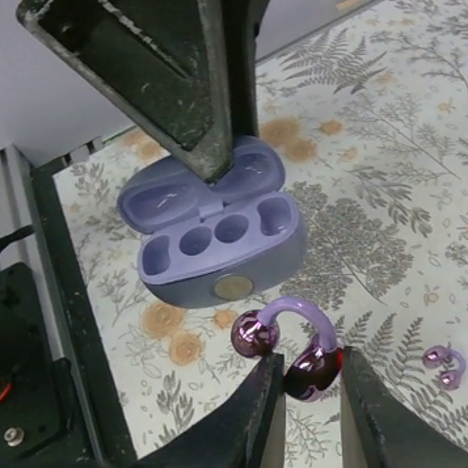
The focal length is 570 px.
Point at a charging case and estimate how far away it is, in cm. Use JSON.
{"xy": [222, 249], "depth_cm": 20.2}
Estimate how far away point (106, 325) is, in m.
0.48
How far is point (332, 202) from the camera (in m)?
0.49
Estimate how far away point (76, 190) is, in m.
0.59
